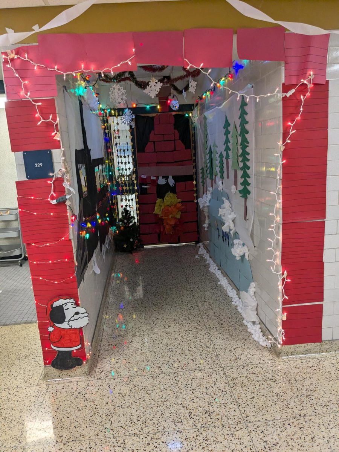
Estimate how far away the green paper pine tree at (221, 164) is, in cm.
404.3
